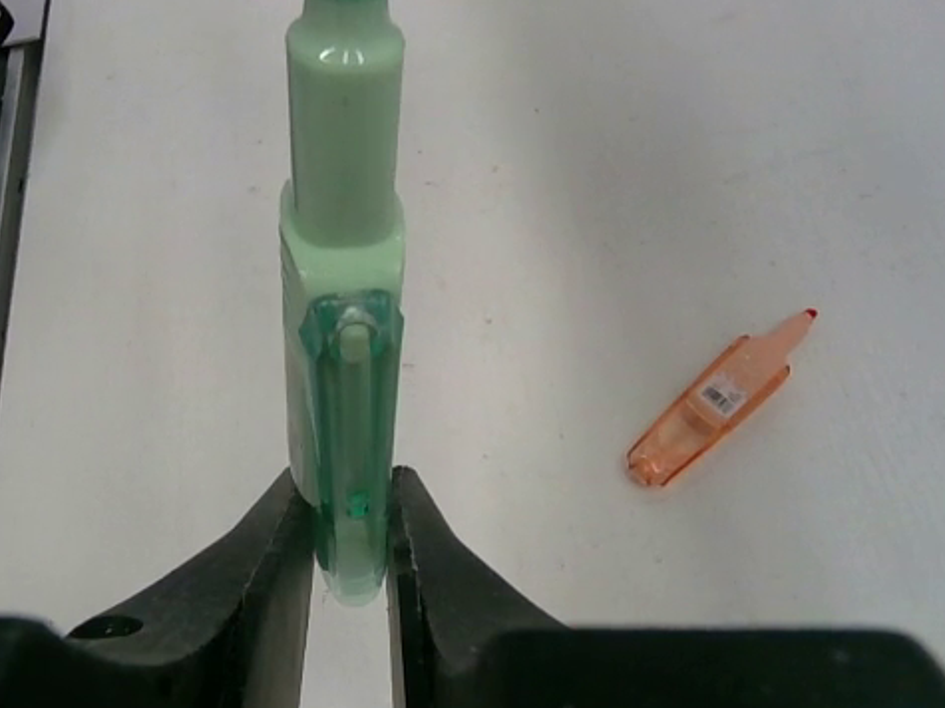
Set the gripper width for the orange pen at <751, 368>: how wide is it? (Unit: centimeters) 2.5
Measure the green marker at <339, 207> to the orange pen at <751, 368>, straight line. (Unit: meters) 0.298
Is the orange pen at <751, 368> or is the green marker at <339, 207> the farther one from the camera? orange pen
